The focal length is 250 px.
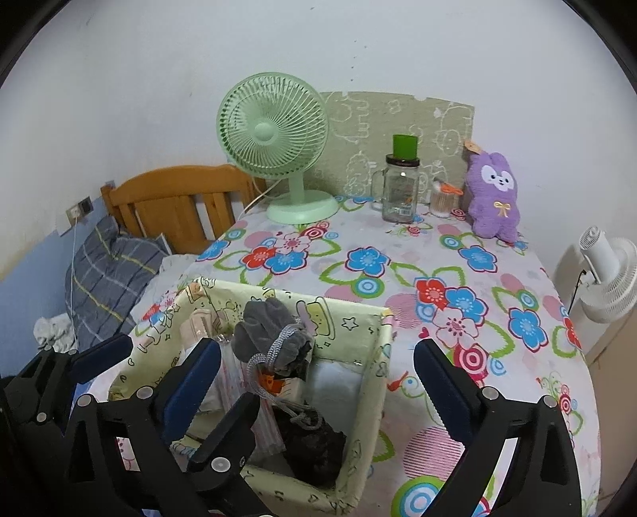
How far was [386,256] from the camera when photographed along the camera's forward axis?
1.351ft

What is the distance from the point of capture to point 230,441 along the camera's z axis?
0.071 m

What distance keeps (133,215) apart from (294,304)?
1.143 m

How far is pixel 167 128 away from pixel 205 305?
77.5cm

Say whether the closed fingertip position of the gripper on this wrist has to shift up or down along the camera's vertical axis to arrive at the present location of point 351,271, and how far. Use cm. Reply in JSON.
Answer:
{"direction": "up", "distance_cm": 3.8}

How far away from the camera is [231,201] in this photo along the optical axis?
746mm

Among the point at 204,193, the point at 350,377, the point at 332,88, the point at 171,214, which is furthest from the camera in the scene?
the point at 171,214

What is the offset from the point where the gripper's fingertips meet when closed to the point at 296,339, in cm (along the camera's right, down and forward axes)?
(-1.6, 1.2, 4.2)

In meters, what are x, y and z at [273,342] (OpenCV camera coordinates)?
(-0.031, 0.050, 0.171)

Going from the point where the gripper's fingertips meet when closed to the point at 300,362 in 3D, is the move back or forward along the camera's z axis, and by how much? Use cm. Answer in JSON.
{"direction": "forward", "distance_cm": 4.9}

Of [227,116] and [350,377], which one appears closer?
[350,377]

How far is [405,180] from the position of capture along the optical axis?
0.442m

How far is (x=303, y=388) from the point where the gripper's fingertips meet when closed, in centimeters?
7.7

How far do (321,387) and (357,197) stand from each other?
0.515 m

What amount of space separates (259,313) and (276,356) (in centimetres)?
3.7

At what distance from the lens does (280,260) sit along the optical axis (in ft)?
1.390

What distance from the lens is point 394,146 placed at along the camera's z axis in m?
0.427

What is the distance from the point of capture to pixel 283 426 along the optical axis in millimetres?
164

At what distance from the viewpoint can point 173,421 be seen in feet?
0.199

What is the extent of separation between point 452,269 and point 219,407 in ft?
1.273

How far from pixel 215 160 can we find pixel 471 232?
29.37 inches

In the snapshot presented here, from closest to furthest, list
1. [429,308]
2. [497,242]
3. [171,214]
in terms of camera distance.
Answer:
[429,308], [497,242], [171,214]

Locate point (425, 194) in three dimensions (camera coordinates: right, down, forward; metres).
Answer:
(0.287, -0.206, 0.580)

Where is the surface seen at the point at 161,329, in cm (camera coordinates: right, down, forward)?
(-14.1, 5.1, 18.7)

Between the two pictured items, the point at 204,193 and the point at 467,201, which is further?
the point at 204,193

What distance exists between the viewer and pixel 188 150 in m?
0.668

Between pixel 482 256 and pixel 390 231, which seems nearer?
pixel 482 256
